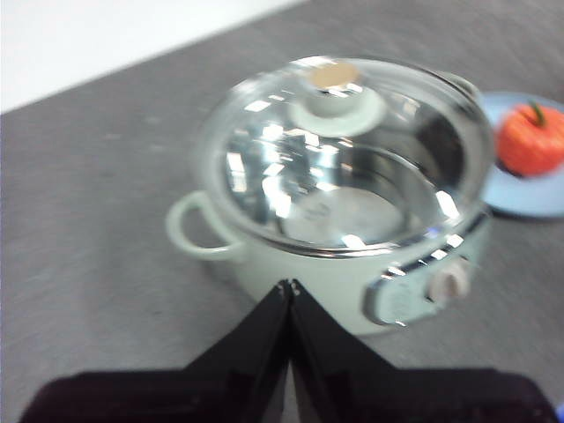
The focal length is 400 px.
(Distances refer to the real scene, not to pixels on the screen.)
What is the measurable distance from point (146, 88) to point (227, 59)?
15.1 cm

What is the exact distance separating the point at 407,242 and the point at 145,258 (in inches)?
12.02

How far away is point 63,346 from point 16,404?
0.198 ft

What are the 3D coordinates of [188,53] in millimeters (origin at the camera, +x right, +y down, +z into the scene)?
(-188, -297, 751)

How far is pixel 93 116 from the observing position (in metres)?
0.653

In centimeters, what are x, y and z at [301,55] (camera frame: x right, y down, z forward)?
(2.3, -27.2, 69.7)

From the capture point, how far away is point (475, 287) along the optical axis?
1.253 feet

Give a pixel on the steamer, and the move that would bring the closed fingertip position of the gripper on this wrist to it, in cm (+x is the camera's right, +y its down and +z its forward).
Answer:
(291, 264), offset (0.2, 1.0, 14.5)

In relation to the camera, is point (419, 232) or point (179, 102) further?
point (179, 102)

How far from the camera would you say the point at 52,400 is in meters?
0.053

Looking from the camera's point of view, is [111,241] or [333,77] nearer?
[333,77]

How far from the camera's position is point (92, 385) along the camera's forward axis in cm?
5.5

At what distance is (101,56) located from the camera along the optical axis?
723mm

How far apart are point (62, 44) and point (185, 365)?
598 millimetres

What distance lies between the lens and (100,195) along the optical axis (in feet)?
1.737

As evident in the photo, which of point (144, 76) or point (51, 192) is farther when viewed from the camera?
point (144, 76)

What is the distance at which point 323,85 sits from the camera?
0.282 m

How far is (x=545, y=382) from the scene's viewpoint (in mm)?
323
